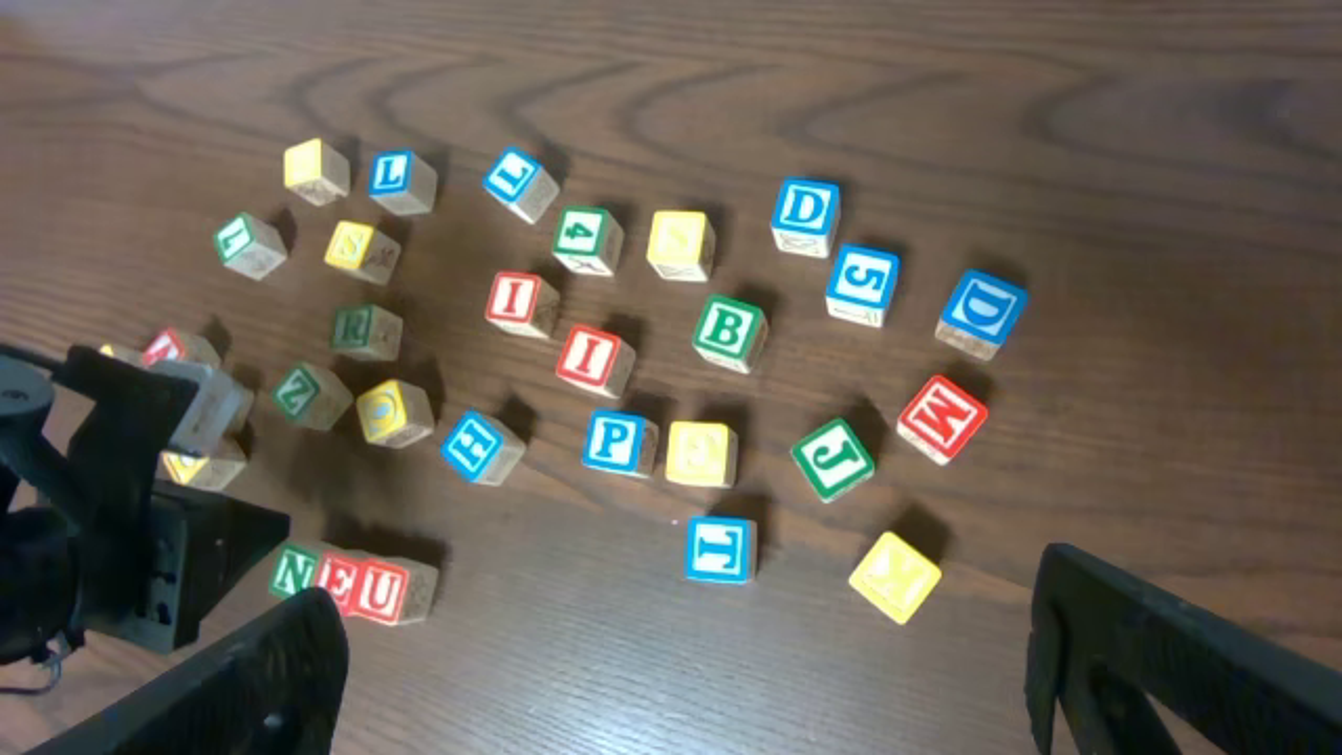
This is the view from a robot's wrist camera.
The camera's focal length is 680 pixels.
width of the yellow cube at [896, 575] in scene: 3.0 centimetres.
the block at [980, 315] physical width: 3.1 centimetres.
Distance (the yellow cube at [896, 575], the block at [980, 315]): 12.8 centimetres.
